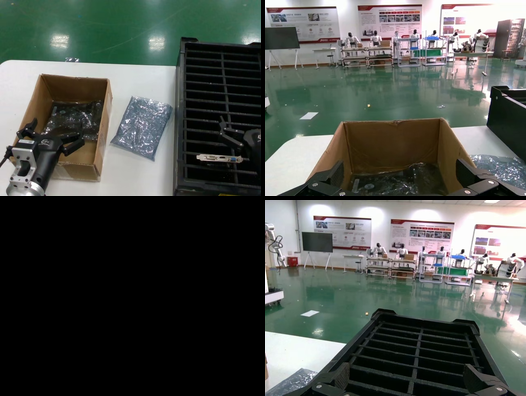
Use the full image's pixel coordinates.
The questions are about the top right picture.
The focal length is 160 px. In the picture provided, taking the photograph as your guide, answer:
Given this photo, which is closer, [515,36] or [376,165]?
[376,165]

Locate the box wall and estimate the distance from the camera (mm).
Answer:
[391, 147], 423 mm

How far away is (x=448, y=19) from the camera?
635.1 cm

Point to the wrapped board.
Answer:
(403, 179)

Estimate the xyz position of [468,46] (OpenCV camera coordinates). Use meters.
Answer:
(2.089, -1.426, 4.493)

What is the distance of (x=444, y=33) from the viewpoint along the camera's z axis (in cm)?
651.7

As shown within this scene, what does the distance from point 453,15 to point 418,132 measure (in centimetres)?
715.6

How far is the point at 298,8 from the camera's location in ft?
19.27

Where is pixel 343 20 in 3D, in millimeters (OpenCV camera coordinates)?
(-1987, -2981, 6153)

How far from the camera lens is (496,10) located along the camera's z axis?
6308mm

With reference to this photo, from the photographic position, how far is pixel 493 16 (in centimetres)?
637.9

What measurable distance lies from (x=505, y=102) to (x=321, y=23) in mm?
7032

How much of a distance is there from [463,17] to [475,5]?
618 mm

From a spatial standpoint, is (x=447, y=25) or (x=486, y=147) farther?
(x=447, y=25)

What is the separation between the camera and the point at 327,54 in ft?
20.95

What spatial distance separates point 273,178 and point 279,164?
0.183ft

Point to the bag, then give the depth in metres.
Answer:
[499,165], 0.420 metres

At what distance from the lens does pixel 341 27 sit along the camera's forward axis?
6.23 meters

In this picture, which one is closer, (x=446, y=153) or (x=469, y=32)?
(x=446, y=153)

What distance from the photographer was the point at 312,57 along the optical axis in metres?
6.45
